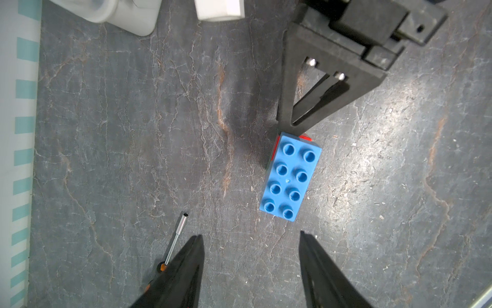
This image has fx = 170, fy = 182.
Work out how long the long blue studded brick is.
a: 1.6 cm b: 0.8 cm c: 6.4 cm d: 3.2 cm
c
To pick up the long blue studded brick, how wide is it across?
a: 10.4 cm b: 4.9 cm c: 7.1 cm d: 3.3 cm
d
Work out how far the long blue studded brick is from the camera's viewpoint.
a: 13.2 cm b: 7.2 cm
a
